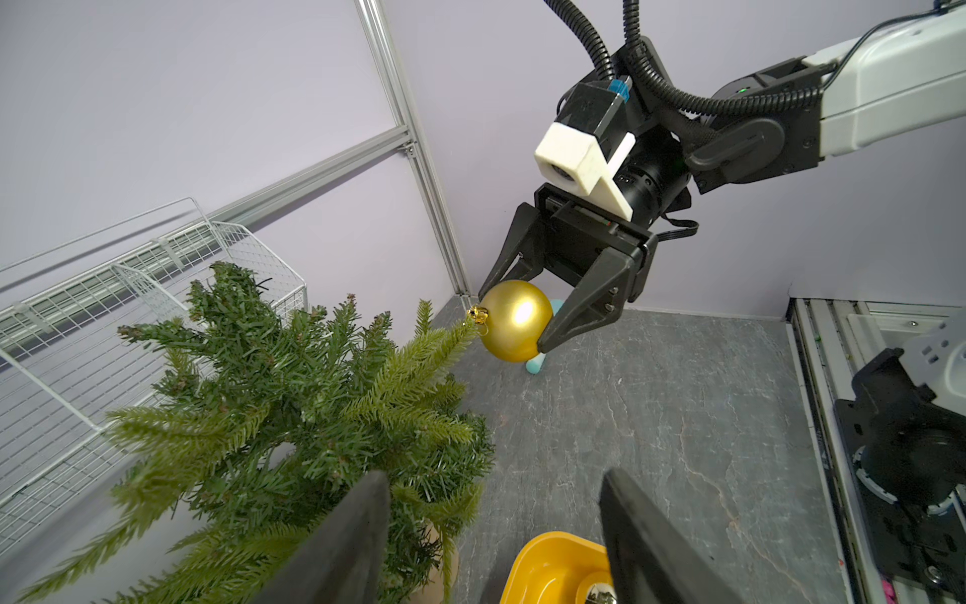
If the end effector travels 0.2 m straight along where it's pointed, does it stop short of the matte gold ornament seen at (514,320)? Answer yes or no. no
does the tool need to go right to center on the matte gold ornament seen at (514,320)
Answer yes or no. yes
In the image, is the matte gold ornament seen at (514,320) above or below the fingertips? above
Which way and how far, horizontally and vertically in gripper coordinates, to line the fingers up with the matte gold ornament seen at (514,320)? 0.018 m right / 0.028 m down
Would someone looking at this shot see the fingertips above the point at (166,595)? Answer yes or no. yes
